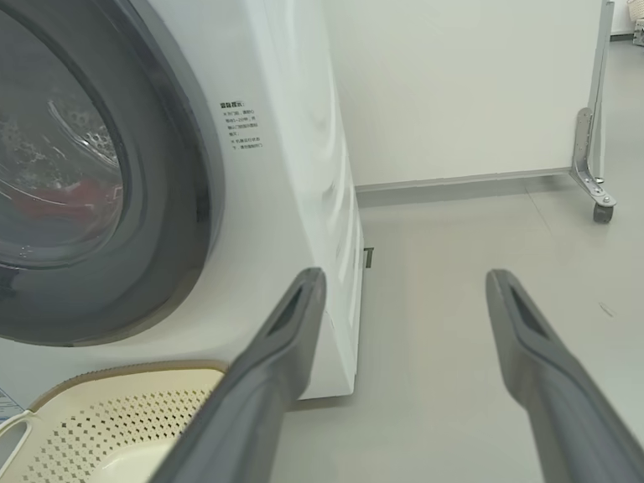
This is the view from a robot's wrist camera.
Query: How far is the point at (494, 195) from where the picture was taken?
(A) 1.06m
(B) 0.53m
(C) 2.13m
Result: (A) 1.06m
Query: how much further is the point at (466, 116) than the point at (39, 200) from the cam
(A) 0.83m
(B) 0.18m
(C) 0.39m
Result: (C) 0.39m
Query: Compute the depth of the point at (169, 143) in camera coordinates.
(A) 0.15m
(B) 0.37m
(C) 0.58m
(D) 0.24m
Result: (B) 0.37m
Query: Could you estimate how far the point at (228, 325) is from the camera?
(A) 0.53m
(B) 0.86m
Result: (A) 0.53m
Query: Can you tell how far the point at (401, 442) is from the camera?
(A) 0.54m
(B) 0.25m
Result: (A) 0.54m
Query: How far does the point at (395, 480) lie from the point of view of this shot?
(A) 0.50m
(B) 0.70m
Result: (A) 0.50m
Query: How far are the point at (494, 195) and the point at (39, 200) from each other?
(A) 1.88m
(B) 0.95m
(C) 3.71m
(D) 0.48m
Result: (B) 0.95m
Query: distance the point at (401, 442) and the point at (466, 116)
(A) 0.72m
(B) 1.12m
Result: (A) 0.72m
